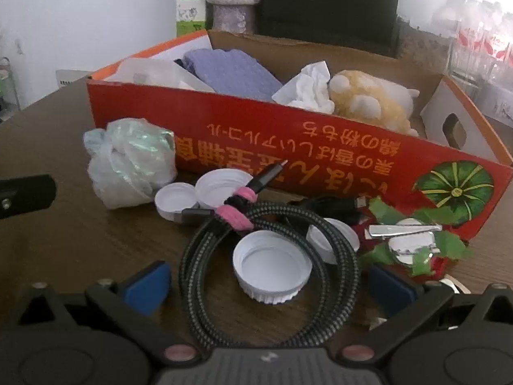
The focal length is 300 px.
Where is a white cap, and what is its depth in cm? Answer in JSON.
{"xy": [270, 268], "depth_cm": 15.4}
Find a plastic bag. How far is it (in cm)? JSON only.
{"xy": [132, 154], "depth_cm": 17.5}
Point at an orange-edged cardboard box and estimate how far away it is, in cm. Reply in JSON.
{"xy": [463, 169], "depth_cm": 16.1}
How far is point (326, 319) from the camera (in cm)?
11.7
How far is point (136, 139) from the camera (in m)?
0.179
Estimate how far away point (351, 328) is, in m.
0.142
